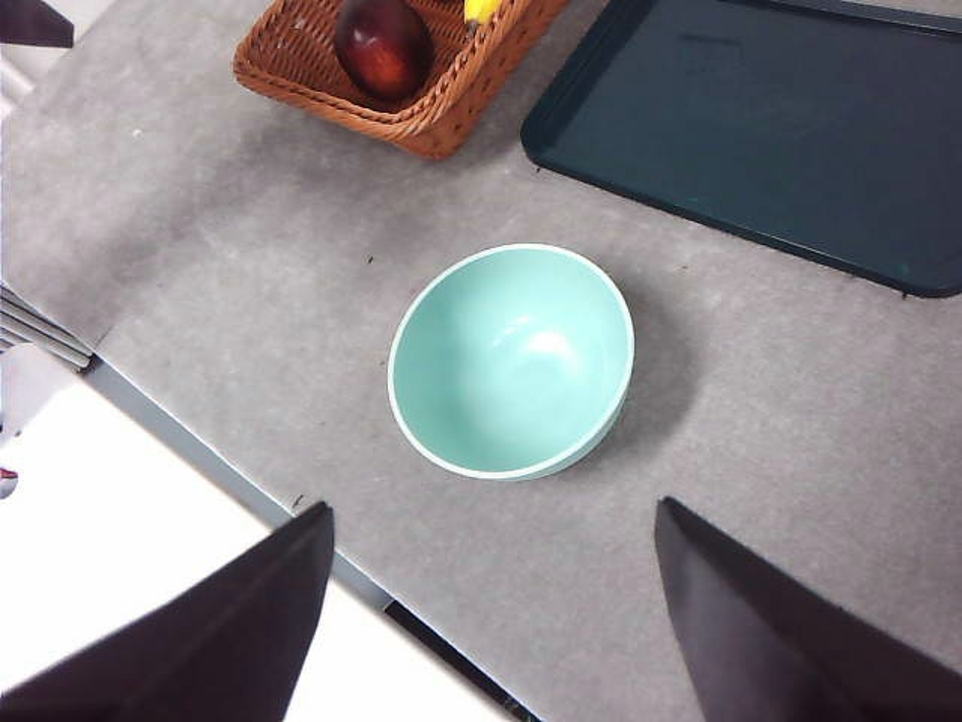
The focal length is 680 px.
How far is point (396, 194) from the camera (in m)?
0.454
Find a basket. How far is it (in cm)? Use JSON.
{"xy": [435, 122], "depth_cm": 39.5}
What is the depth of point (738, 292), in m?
0.348
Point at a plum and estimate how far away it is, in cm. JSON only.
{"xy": [384, 47], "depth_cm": 43.8}
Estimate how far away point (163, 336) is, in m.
0.468
